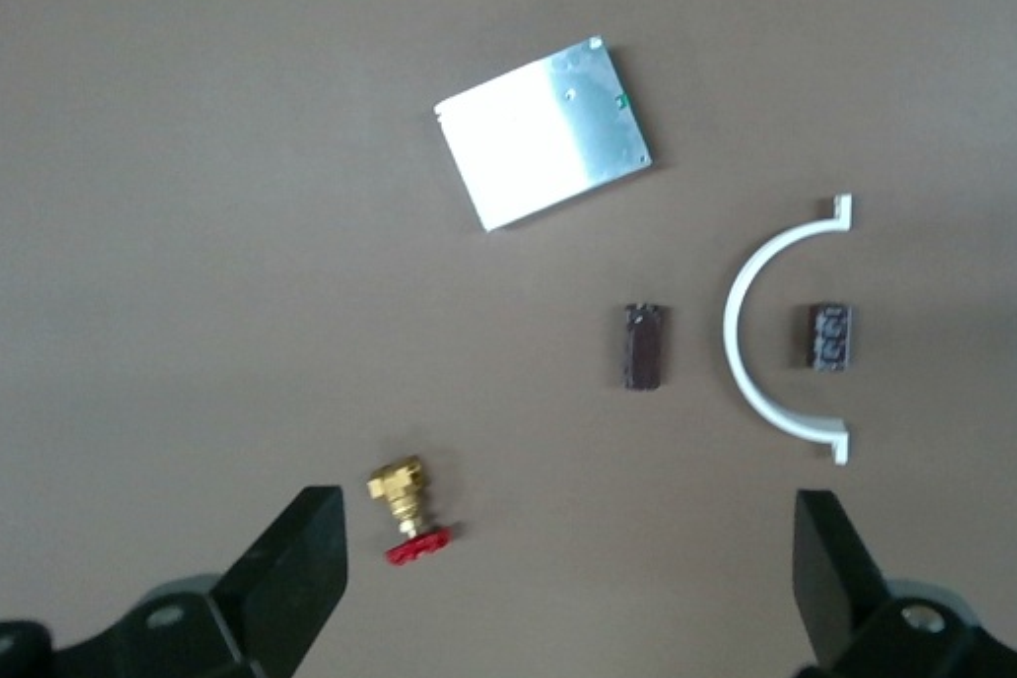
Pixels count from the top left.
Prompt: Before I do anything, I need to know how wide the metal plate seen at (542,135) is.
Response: To fit around the metal plate seen at (542,135), the fingers should spread 13.2 cm.

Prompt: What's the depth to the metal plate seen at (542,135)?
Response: In this image, the depth of the metal plate seen at (542,135) is roughly 54.8 cm.

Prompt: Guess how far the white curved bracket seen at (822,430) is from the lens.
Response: The estimated depth of the white curved bracket seen at (822,430) from the camera is 56.8 cm.

